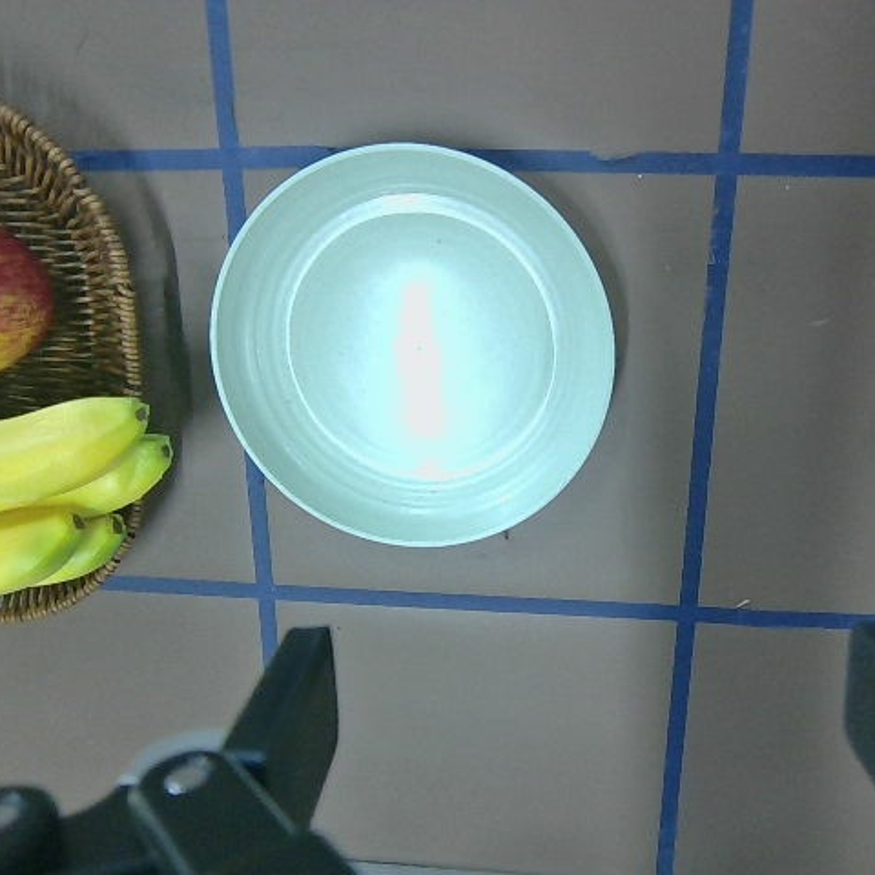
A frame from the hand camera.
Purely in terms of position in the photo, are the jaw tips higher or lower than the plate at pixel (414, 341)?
lower
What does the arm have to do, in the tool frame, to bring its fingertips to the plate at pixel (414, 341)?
left 7.5 cm, then up 2.8 cm, then forward 28.1 cm
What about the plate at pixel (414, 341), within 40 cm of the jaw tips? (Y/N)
Y
